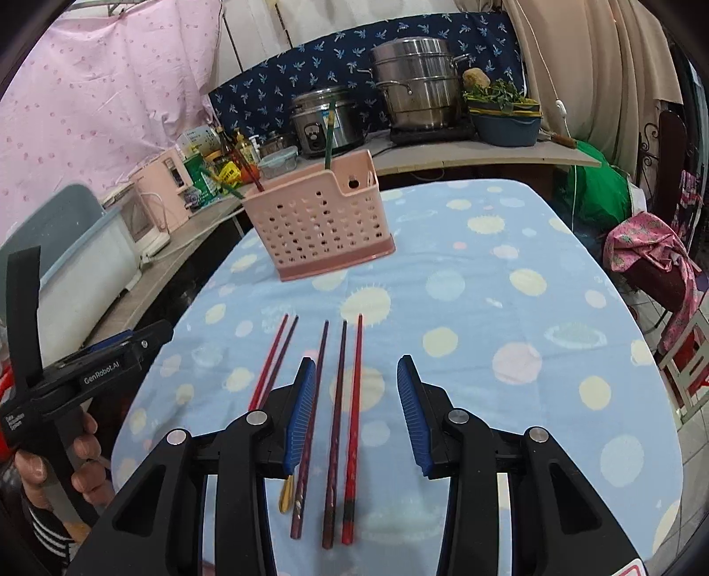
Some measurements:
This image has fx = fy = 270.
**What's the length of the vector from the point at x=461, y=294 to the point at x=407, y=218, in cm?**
About 21.6 centimetres

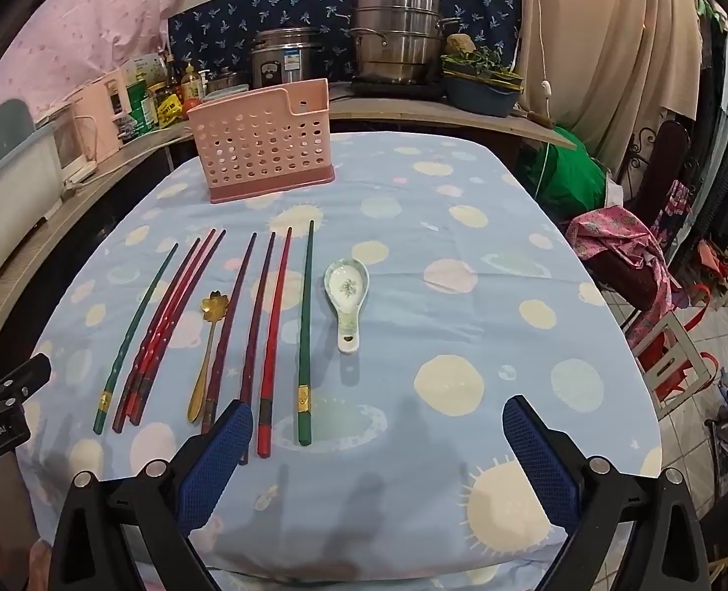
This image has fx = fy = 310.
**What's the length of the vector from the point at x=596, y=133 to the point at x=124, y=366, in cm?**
About 158.8 centimetres

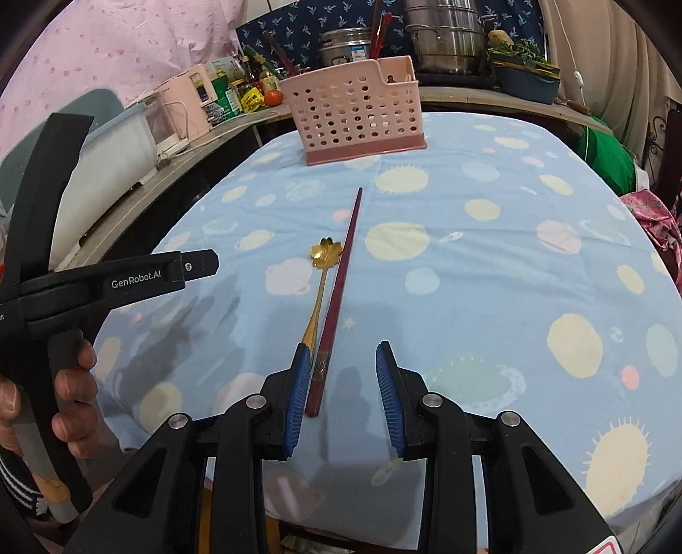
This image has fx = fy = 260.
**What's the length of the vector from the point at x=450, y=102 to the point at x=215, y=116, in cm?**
About 77.1 centimetres

